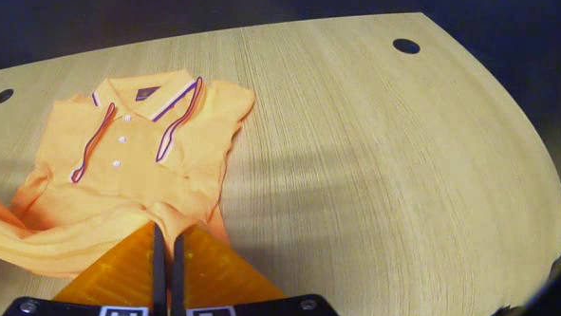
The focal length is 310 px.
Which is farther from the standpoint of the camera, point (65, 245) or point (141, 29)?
point (141, 29)

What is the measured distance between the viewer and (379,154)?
349 millimetres

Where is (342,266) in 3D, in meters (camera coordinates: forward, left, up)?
(0.267, -0.065, -0.113)

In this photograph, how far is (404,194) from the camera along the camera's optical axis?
1.032 feet

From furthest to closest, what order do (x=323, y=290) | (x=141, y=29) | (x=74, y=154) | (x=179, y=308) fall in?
(x=141, y=29) > (x=74, y=154) > (x=323, y=290) > (x=179, y=308)

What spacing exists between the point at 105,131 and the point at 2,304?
11.50 inches

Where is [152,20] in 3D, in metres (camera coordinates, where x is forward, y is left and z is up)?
(0.487, 0.232, 0.298)

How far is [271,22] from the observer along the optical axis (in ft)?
1.809

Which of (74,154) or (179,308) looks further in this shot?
(74,154)

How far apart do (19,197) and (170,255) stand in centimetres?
29.3

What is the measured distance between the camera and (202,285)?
101mm

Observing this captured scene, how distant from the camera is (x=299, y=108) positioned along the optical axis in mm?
398

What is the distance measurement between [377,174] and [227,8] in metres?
0.424

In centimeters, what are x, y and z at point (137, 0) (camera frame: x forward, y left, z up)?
(43.8, 24.4, 32.5)

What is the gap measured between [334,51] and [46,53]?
0.610 meters

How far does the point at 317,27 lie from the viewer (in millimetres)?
541

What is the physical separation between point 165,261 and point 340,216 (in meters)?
0.214

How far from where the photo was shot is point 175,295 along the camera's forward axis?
9.2 cm

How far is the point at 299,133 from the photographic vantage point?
1.215 feet

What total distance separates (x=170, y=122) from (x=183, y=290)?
31.5cm

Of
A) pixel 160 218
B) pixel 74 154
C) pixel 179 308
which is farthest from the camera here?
pixel 74 154

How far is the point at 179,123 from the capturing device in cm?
35.3
